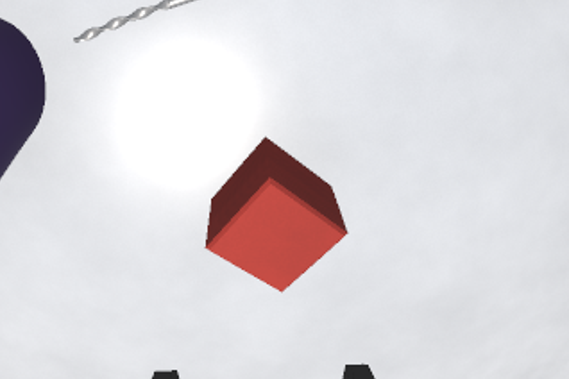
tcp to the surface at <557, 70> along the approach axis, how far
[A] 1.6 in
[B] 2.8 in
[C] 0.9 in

[B]

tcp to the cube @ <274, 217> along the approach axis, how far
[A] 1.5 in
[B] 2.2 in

[A]

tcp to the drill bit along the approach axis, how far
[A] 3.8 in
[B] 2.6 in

[B]

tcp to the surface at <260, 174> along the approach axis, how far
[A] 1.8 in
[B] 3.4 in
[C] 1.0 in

[A]

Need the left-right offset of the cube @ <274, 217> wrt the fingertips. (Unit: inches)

0.2 in to the right.

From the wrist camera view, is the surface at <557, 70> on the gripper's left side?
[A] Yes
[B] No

[B]

